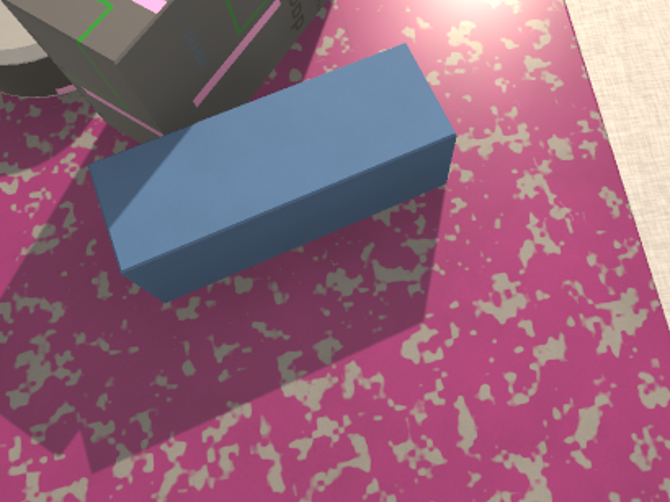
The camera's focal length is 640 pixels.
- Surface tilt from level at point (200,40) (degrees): 90°
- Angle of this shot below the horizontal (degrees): 73°
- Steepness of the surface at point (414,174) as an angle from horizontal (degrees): 90°
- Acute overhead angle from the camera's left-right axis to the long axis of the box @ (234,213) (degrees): 23°
